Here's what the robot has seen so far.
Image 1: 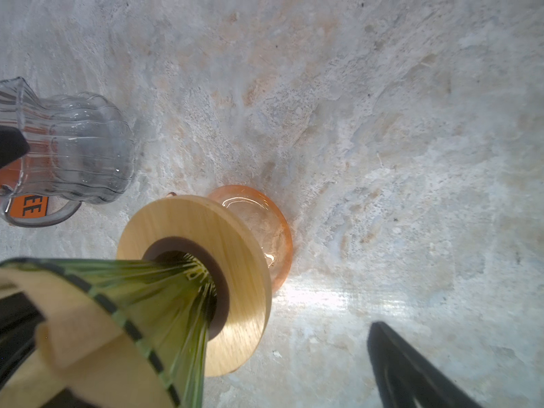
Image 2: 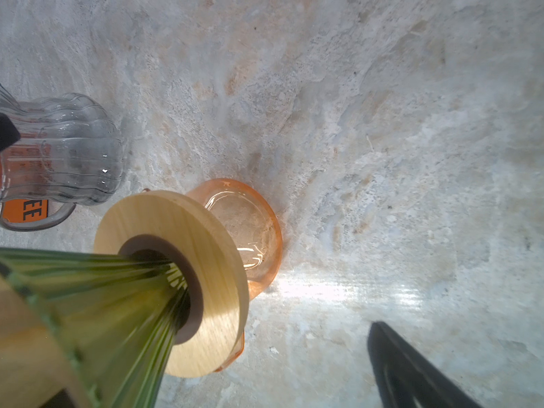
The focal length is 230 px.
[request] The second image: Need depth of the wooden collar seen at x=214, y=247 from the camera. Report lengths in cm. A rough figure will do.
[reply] The wooden collar seen at x=214, y=247 sits about 11 cm away.
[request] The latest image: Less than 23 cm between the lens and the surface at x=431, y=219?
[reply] yes
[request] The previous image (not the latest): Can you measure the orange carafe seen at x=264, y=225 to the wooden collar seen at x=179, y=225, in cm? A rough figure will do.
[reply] Approximately 10 cm.
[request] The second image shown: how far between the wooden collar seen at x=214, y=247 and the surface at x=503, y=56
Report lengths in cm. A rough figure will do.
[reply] Estimated: 19 cm.
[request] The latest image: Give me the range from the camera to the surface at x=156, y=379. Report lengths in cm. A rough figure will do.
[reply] Roughly 8 cm from the viewpoint.
